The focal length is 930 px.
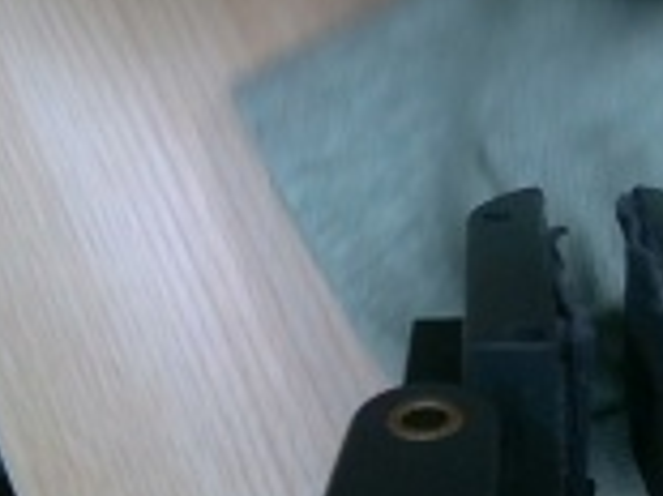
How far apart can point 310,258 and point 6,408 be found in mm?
46

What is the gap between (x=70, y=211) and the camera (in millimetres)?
141

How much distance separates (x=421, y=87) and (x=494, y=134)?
1.0cm

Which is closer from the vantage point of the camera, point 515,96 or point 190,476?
point 515,96

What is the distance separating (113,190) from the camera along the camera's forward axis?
0.140m

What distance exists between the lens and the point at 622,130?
0.101m

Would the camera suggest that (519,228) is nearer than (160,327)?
Yes

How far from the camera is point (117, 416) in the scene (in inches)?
5.29

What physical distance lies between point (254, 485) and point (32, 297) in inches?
1.62

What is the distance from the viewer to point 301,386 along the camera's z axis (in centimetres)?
13.0

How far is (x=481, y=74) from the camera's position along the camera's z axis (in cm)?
10.4

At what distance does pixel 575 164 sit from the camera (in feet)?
0.336

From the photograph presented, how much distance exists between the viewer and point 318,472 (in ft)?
0.418

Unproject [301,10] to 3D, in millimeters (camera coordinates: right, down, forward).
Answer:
(-4, -35, 139)

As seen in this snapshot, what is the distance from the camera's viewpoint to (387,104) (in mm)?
110

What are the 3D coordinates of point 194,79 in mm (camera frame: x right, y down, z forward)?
(-19, -25, 141)

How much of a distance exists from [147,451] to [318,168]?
46 millimetres

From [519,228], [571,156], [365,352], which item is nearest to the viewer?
[519,228]

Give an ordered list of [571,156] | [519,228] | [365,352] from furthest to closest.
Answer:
[365,352] > [571,156] > [519,228]

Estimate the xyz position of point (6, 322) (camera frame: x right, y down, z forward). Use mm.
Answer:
(-44, 10, 140)
